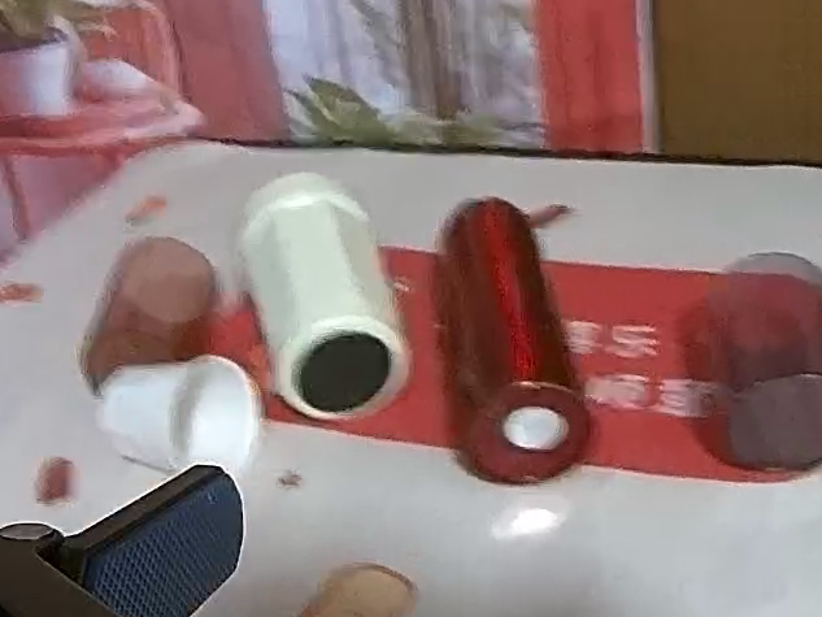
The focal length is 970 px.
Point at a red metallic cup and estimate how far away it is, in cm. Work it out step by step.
Position in the image: (507, 343)
Edge pixels: (441, 360), (562, 325)
Size in pixels = √((562 − 441)² + (360 − 325)²) = 126 px
Real size ≈ 6.6 cm
Depth = focal length × real size / size in pixels = 970 × 6.6 / 126 = 50.8 cm
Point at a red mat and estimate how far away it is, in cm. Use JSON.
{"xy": [643, 363], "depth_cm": 53.5}
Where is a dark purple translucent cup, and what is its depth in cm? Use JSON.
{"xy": [779, 363], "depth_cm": 43.0}
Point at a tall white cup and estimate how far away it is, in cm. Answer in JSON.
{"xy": [325, 298], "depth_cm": 49.0}
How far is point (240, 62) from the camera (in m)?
1.005
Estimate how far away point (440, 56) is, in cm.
97.7
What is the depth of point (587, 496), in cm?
45.2
